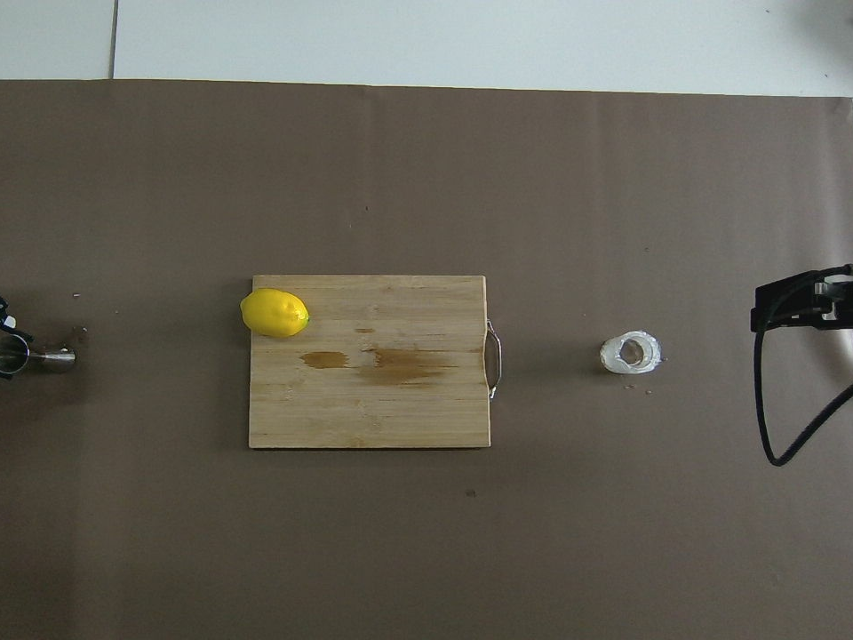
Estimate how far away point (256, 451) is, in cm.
84.9
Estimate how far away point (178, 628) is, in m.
0.818
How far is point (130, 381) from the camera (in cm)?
85.8
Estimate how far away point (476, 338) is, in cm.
86.1
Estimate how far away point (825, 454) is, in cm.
85.9
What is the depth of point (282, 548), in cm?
83.4
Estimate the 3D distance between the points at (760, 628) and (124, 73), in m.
1.205
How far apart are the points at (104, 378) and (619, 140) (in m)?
0.837
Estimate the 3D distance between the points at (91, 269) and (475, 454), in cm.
61.4
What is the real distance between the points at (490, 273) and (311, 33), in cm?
46.4
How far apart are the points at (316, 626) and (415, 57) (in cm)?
84.0
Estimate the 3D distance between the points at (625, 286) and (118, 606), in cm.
83.8
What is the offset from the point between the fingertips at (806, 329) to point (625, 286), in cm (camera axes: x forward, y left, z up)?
35.7, 0.6, 5.7
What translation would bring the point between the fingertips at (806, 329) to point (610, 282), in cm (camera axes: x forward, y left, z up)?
35.6, 2.8, 6.4
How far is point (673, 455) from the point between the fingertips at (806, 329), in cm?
37.3
